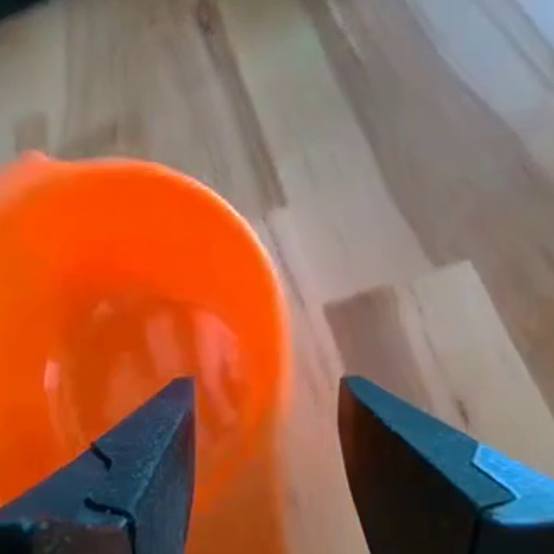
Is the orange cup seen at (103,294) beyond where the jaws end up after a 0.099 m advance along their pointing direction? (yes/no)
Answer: No.
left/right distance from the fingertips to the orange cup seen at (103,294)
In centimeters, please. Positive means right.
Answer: -5
